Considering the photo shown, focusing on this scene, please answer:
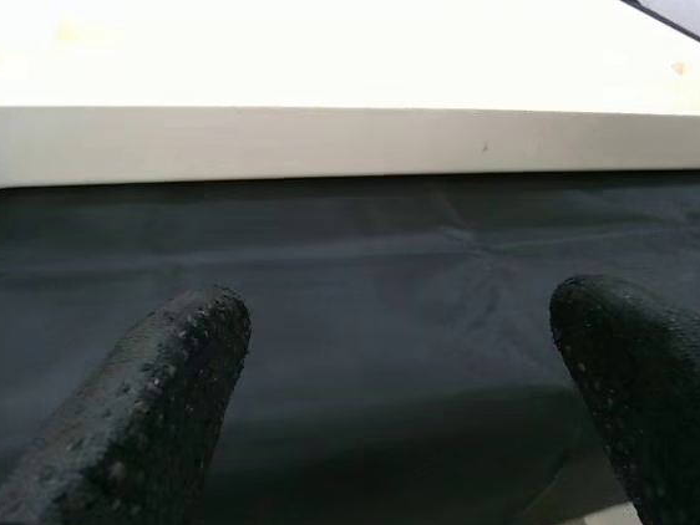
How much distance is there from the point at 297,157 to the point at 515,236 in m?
0.104

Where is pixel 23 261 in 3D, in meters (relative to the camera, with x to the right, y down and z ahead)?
(-0.109, 0.000, 0.173)

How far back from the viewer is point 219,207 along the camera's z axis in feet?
0.690

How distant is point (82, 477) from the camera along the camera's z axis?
5.4 centimetres

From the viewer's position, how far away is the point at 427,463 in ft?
0.532

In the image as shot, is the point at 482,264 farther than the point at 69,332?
Yes

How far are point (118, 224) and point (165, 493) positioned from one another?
14.8cm

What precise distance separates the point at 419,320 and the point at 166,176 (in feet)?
0.397

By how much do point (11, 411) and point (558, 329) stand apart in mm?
135

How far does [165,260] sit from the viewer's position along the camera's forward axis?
0.602ft

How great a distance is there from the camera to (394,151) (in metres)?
0.242

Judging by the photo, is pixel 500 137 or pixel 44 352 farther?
pixel 500 137

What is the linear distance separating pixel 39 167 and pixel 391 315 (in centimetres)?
14.6

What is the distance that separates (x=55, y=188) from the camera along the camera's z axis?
0.203 metres

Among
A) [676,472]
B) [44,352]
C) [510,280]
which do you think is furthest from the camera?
[510,280]

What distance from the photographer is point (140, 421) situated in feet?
0.200

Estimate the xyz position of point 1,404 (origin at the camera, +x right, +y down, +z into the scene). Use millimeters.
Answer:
(-90, 37, 135)

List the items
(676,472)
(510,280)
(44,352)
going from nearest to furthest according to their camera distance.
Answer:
(676,472)
(44,352)
(510,280)

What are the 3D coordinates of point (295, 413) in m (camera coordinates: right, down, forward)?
(-0.015, 0.044, 0.148)

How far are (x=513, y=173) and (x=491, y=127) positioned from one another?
0.113 feet

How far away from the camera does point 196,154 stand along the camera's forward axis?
214 mm

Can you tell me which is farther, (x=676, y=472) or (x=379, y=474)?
(x=379, y=474)

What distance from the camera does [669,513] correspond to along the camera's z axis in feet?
0.217
